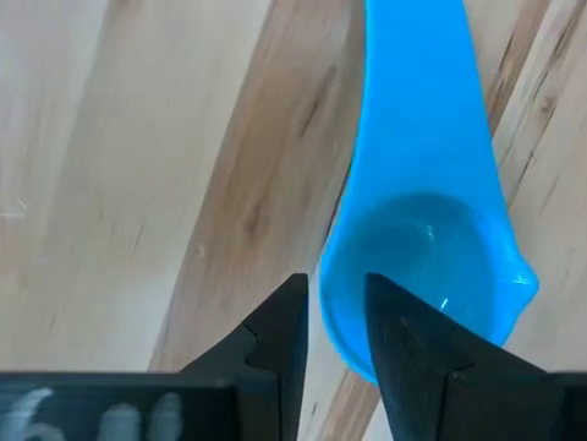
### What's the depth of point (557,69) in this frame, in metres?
0.137 m

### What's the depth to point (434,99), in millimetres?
124 mm

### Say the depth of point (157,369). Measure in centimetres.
14.2 cm

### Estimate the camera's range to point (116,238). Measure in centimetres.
13.2 cm

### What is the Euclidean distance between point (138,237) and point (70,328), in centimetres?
4.0 cm

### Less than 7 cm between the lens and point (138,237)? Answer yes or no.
No

